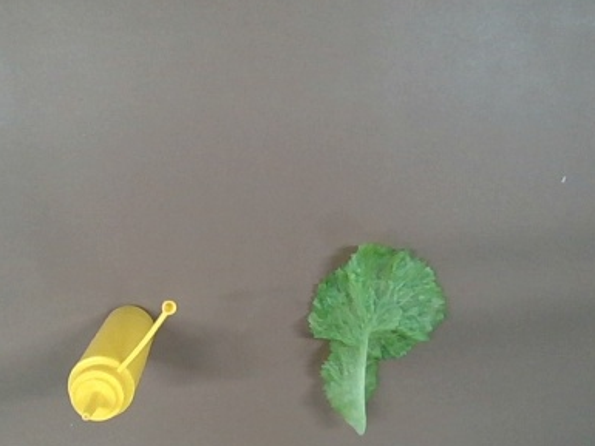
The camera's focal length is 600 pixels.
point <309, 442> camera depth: 58.2 cm
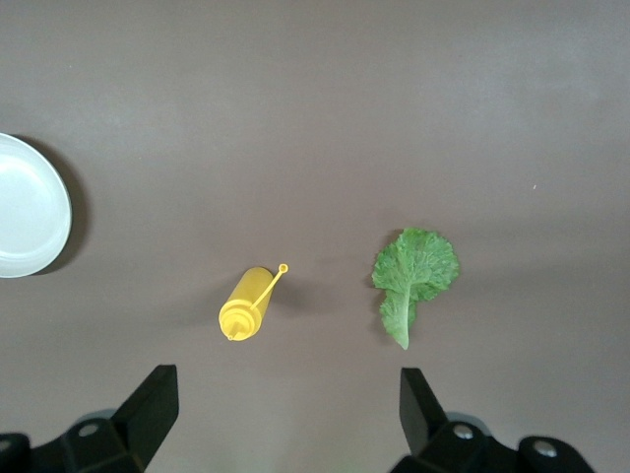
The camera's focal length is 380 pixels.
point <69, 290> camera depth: 56.1 cm
